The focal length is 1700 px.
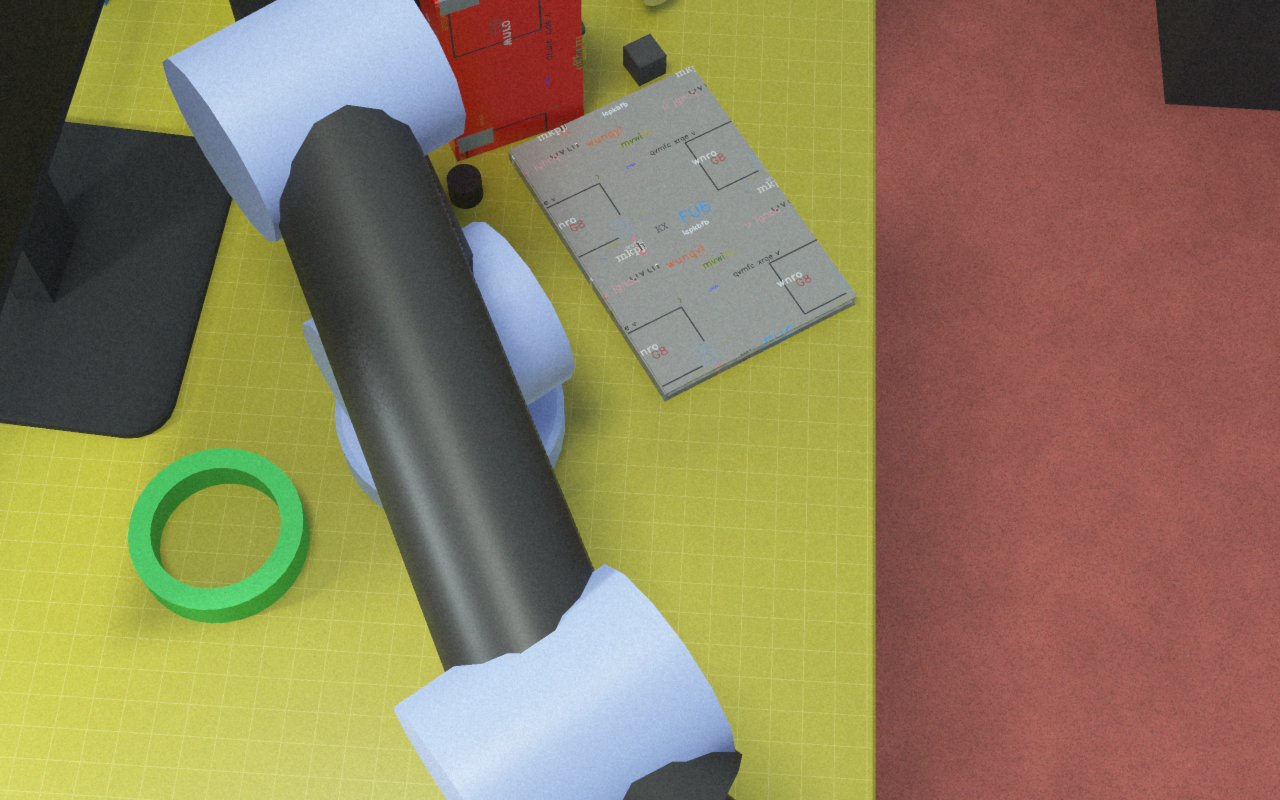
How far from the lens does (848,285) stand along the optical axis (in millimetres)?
1092

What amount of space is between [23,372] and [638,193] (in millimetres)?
405

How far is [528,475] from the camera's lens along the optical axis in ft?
2.546

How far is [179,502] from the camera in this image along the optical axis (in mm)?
1028

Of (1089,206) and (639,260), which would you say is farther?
(1089,206)

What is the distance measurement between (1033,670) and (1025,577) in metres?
0.106

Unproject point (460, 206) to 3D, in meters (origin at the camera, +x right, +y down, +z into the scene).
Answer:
(-0.118, -0.128, 1.123)

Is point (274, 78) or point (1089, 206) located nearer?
point (274, 78)

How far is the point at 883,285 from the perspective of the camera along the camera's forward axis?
2.040 meters

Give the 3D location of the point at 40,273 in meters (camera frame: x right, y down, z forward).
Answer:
(-0.370, -0.078, 1.050)

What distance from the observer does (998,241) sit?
207.0 centimetres

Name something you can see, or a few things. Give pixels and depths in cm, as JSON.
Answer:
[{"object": "book", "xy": [680, 231], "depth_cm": 110.8}]

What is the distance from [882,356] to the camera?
6.555 ft

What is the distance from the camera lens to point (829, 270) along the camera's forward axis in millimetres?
1097

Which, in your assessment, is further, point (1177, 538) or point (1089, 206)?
point (1089, 206)

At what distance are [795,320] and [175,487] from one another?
394mm

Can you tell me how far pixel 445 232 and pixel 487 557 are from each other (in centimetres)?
17.0

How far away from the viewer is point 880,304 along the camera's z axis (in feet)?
6.656
